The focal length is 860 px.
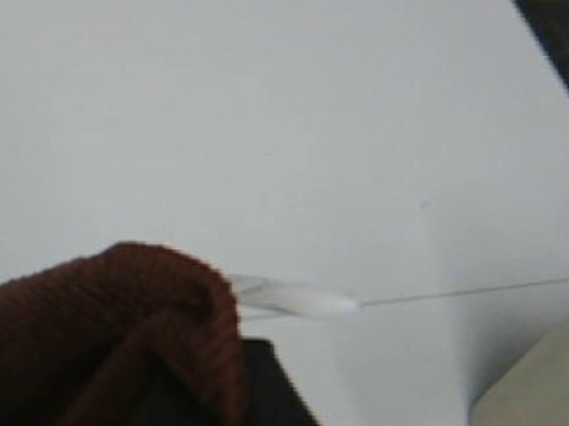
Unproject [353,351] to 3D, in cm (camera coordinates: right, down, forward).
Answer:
(5.7, 11.5, 73.1)

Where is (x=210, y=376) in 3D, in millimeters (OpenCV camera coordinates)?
(-9, 19, 101)

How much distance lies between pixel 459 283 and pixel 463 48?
0.339 metres

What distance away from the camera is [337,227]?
31.59 inches

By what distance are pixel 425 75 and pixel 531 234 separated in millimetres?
214

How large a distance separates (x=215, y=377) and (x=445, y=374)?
68.1 cm

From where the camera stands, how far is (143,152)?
2.514ft

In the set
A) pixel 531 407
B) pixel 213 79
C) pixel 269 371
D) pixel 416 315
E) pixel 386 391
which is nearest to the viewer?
pixel 269 371

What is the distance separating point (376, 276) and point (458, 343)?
0.090 metres

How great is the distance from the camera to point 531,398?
65.8 centimetres

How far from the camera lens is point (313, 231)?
2.588 ft

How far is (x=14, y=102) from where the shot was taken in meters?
0.743

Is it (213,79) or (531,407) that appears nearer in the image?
(531,407)

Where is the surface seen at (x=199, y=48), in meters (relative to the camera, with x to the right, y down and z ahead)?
(-0.086, -0.168, 0.868)

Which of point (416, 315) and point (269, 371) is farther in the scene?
point (416, 315)

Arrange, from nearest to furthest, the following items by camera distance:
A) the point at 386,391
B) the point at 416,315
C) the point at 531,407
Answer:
the point at 531,407
the point at 386,391
the point at 416,315

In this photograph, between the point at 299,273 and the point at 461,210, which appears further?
the point at 461,210

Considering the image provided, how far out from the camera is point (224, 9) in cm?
91.6

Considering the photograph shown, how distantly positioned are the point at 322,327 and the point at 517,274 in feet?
0.754

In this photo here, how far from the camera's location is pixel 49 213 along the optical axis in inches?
27.29

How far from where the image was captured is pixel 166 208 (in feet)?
2.428

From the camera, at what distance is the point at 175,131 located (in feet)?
2.603

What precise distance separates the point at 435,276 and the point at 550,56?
71.41 inches
